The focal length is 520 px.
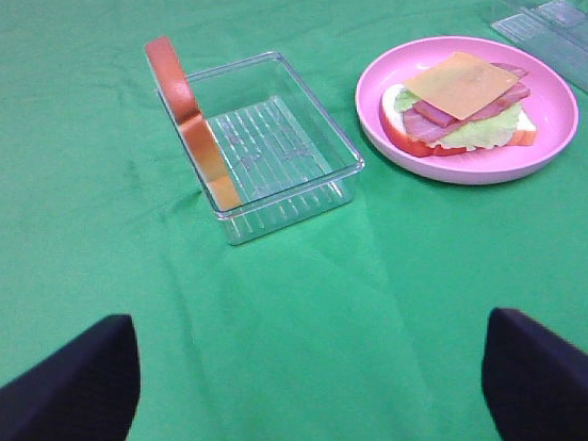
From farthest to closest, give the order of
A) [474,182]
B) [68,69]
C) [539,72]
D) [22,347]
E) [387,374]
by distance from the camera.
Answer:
[68,69] > [539,72] > [474,182] > [22,347] > [387,374]

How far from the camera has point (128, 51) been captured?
25.43 inches

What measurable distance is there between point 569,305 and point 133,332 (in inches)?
14.66

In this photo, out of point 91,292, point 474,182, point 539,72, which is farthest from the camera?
point 539,72

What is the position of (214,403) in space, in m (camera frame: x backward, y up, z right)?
(-0.364, -0.124, -0.054)

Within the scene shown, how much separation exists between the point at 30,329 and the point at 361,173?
305mm

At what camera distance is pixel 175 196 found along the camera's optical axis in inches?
19.23

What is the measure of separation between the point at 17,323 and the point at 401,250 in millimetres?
305

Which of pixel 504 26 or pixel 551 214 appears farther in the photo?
pixel 504 26

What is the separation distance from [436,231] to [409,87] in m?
0.165

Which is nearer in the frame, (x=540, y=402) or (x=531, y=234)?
(x=540, y=402)

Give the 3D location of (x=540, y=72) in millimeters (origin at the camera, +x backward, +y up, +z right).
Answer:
(-536, 152, 254)

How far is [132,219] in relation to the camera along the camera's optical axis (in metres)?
0.472

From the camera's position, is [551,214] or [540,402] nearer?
[540,402]

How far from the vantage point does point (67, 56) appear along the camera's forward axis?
0.643 meters

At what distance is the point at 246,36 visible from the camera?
2.148ft

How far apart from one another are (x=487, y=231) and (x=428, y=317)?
4.00 inches

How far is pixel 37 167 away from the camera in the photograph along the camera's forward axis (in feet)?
1.711

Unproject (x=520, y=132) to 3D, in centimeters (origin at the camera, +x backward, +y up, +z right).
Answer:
(-49.1, 8.3, 21.4)

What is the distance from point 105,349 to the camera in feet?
0.340

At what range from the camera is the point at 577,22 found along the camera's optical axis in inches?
25.10

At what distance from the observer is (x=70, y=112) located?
0.575m

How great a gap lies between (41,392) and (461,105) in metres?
0.471
